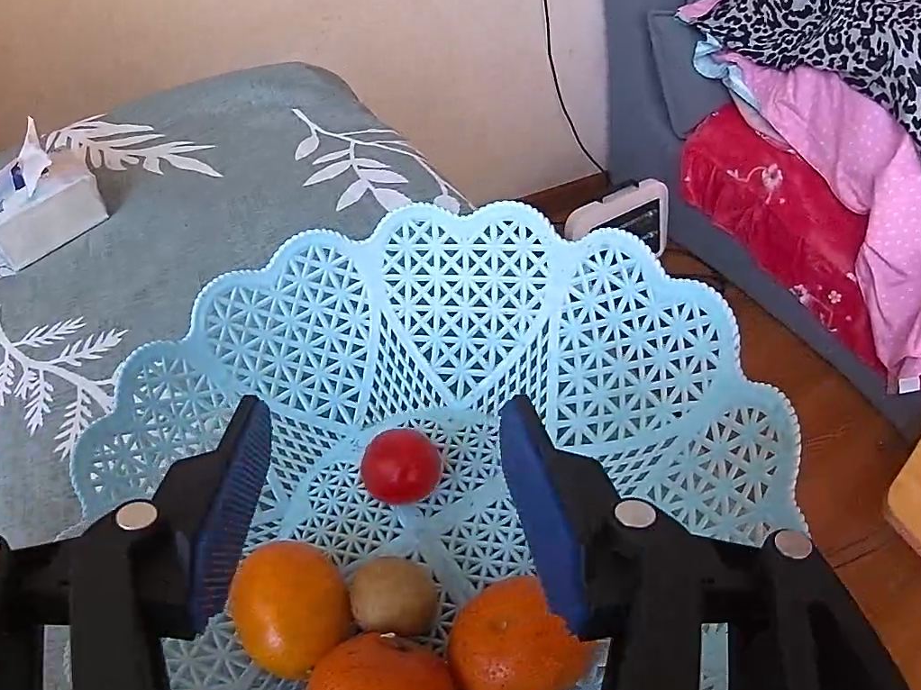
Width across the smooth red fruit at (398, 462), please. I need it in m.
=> roughly 0.026 m
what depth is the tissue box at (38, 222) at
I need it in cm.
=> roughly 36.2 cm
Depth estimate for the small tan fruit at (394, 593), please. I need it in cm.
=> roughly 13.4 cm
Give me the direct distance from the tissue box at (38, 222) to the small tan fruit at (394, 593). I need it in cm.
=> roughly 36.9 cm
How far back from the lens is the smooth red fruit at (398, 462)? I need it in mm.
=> roughly 168 mm
